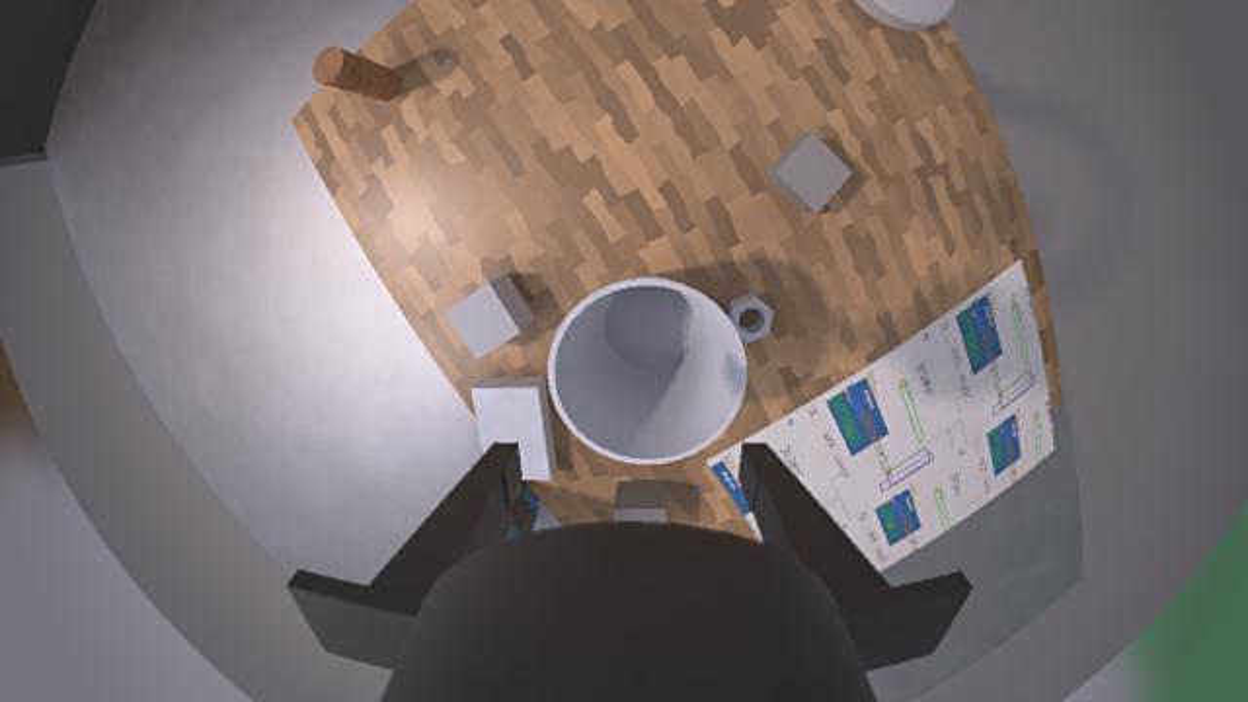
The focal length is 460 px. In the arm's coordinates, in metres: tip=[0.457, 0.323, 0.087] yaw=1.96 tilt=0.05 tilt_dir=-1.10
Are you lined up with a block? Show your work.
Block: at (808, 174)
Going straight down, the gripper lands at: (643, 319)
Gap right in the image: about 0.093 m
Gap up in the image: about 0.094 m
Image right, in the arm's axes = (cos(yaw), sin(yaw)) = (cos(1.96), sin(1.96)) = (-0.379, 0.925)
Image up, in the arm's axes = (-sin(yaw), cos(yaw)) = (-0.925, -0.379)
Move = gap right * image right + gap up * image up = 0.093 * (-0.379, 0.925) + 0.094 * (-0.925, -0.379) = (-0.122, 0.050) m
New position = tip + move = (0.457, 0.323) + (-0.122, 0.050) = (0.335, 0.373) m
Distance to move = sqrt((-0.122)^2 + 0.050^2) = 0.132 m
Lined up (within 0.02 m)? 0.132 >= 0.02, so no
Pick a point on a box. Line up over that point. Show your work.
Box: at (517, 418)
Going straight down, the gripper lands at: (643, 319)
Gap right in the image: about -0.084 m
Gap up in the image: about -0.064 m
Image right, in the arm's axes = (cos(yaw), sin(yaw)) = (cos(1.96), sin(1.96)) = (-0.379, 0.925)
Image up, in the arm's axes = (-sin(yaw), cos(yaw)) = (-0.925, -0.379)
Move = gap right * image right + gap up * image up = -0.084 * (-0.379, 0.925) + (-0.064) * (-0.925, -0.379) = (0.091, -0.053) m
New position = tip + move = (0.457, 0.323) + (0.091, -0.053) = (0.548, 0.270) m
Distance to move = sqrt(0.091^2 + (-0.053)^2) = 0.105 m
Already lined up (within 0.02 m)? 0.105 >= 0.02, so no
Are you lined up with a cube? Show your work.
Cube: at (490, 316)
Going straight down, the gripper lands at: (643, 319)
Gap right in the image: about -0.090 m
Gap up in the image: about 0.009 m
Image right, in the arm's axes = (cos(yaw), sin(yaw)) = (cos(1.96), sin(1.96)) = (-0.379, 0.925)
Image up, in the arm's axes = (-sin(yaw), cos(yaw)) = (-0.925, -0.379)
Move = gap right * image right + gap up * image up = -0.090 * (-0.379, 0.925) + 0.009 * (-0.925, -0.379) = (0.026, -0.087) m
New position = tip + move = (0.457, 0.323) + (0.026, -0.087) = (0.483, 0.236) m
Distance to move = sqrt(0.026^2 + (-0.087)^2) = 0.091 m
Lined up (within 0.02 m)? 0.091 >= 0.02, so no
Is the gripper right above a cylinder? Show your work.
Cylinder: at (357, 75)
Going straight down, the gripper lands at: (643, 319)
Gap right in the image: about -0.165 m
Gap up in the image: about 0.163 m
Image right, in the arm's axes = (cos(yaw), sin(yaw)) = (cos(1.96), sin(1.96)) = (-0.379, 0.925)
Image up, in the arm's axes = (-sin(yaw), cos(yaw)) = (-0.925, -0.379)
Move = gap right * image right + gap up * image up = -0.165 * (-0.379, 0.925) + 0.163 * (-0.925, -0.379) = (-0.088, -0.214) m
New position = tip + move = (0.457, 0.323) + (-0.088, -0.214) = (0.369, 0.109) m
Distance to move = sqrt((-0.088)^2 + (-0.214)^2) = 0.231 m
Lined up (within 0.02 m)? 0.231 >= 0.02, so no
